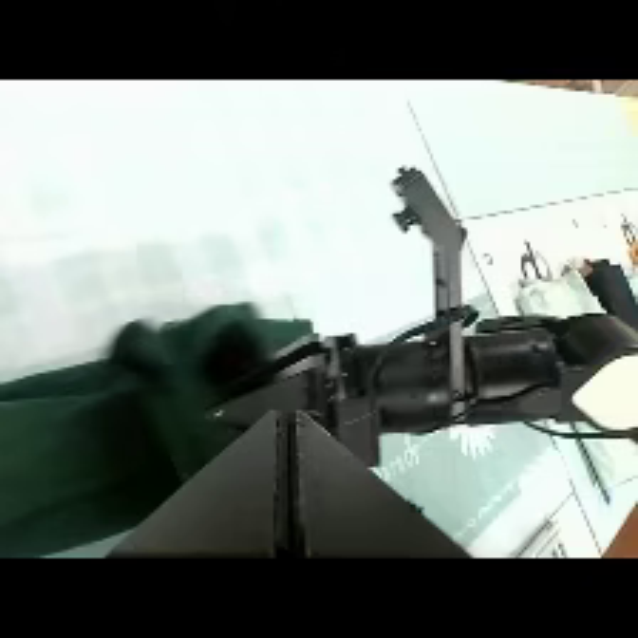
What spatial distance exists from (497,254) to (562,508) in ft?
1.241

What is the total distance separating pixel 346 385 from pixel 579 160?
1.189 metres

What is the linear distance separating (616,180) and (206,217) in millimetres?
1207

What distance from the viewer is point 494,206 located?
1.083m

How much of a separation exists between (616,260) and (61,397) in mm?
1207

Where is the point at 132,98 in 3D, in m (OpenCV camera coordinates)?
(-0.156, -0.219, 0.646)

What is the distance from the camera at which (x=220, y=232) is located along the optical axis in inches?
26.19

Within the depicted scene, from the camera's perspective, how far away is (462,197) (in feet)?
3.354

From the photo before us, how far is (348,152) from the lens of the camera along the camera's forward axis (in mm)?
858

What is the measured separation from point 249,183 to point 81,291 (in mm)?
245

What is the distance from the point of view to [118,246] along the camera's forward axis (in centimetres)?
58.0

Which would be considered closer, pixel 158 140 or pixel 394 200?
pixel 158 140

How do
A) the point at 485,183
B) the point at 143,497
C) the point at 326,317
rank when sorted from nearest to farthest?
the point at 143,497
the point at 326,317
the point at 485,183

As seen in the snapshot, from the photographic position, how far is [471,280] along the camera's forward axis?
0.963 m

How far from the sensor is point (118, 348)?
0.532m

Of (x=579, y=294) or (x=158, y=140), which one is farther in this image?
(x=579, y=294)

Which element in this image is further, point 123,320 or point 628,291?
point 628,291

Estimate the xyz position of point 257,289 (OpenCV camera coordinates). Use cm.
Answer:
(-3.9, -4.0, 67.4)

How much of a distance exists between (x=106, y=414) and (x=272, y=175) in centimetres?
35.7

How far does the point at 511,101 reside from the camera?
1271 mm

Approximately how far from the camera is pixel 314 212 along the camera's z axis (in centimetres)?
77.4

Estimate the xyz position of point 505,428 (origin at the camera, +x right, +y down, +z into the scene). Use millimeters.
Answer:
(270, 128, 889)

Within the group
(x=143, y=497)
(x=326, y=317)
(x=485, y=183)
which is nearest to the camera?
(x=143, y=497)
